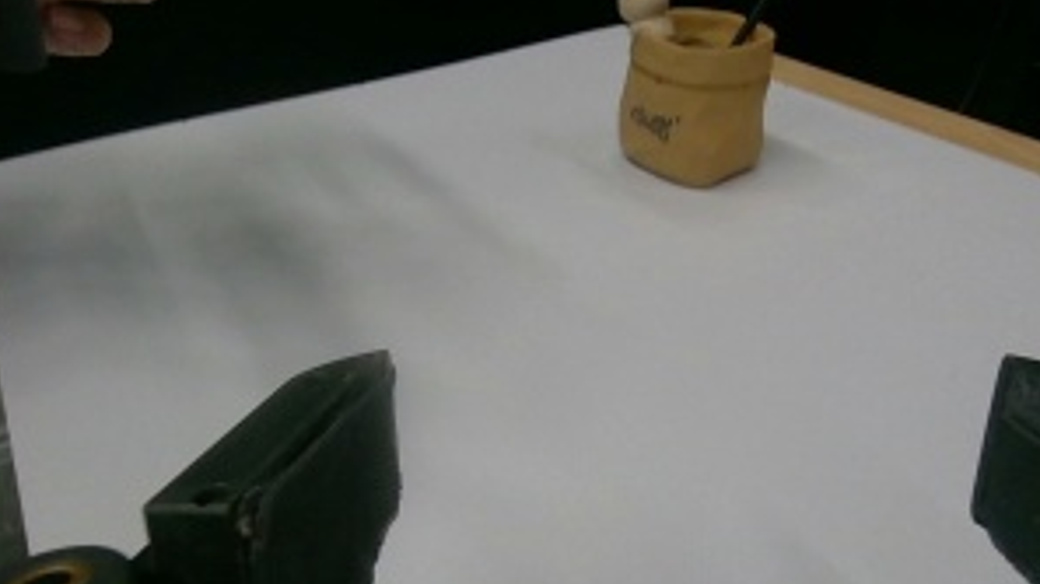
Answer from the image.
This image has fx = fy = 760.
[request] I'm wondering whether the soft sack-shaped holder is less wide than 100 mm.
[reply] yep
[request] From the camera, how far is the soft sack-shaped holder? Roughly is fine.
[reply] about 395 mm
